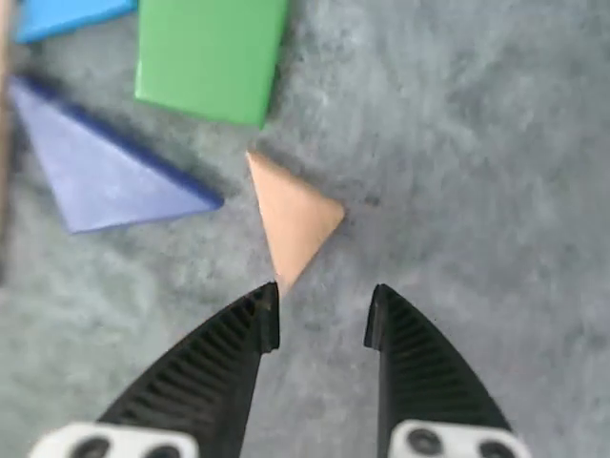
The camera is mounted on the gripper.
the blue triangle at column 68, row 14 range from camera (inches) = 4.2
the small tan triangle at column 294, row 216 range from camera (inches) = 5.0
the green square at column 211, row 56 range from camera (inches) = 4.3
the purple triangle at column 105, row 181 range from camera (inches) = 4.9
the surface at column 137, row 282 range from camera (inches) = 5.8
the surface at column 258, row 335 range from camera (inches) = 4.3
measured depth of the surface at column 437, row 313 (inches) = 5.8
